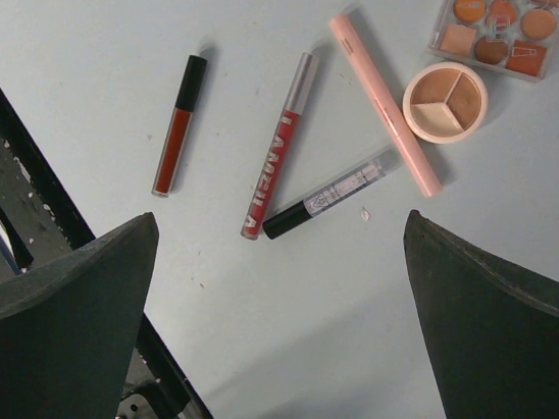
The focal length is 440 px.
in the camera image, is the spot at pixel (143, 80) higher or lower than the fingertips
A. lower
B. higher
B
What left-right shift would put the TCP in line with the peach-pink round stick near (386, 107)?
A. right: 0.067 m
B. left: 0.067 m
A
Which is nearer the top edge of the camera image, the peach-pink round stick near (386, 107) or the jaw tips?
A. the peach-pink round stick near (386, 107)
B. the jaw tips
A
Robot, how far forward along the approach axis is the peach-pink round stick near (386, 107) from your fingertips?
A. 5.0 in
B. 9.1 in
A
